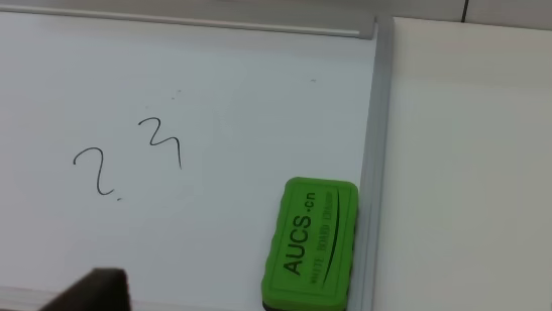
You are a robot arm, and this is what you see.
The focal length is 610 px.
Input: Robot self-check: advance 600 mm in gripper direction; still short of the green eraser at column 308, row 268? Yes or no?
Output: no
